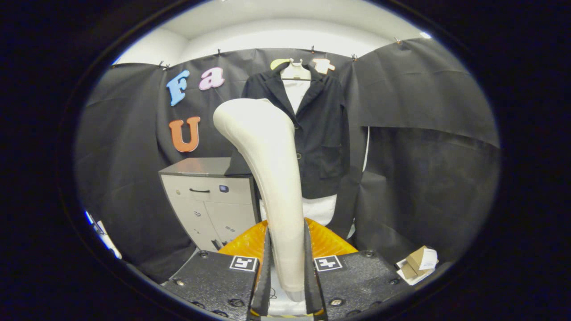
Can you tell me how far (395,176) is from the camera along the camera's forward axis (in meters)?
0.768

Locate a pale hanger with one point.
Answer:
(295,71)

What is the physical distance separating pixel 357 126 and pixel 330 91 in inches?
25.74

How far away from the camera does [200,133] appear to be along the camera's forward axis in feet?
2.901

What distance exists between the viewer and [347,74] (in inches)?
36.82

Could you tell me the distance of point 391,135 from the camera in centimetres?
78.4

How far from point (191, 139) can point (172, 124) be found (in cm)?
24.6

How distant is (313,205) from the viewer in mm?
544

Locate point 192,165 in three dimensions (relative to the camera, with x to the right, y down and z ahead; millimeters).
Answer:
(-490, 18, 600)

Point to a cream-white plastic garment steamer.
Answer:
[267, 178]

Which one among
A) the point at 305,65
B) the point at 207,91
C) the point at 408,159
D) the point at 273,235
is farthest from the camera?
the point at 207,91

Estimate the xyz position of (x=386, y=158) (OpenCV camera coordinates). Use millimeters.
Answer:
(688, -33, 846)

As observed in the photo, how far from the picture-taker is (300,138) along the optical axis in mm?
503

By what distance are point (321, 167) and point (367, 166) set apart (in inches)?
29.13

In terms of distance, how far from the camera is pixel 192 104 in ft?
2.638

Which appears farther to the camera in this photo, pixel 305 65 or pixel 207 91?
pixel 207 91

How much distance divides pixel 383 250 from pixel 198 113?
1.795m

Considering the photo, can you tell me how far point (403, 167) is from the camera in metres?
0.689

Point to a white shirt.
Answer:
(296,92)

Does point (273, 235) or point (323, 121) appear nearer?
point (273, 235)
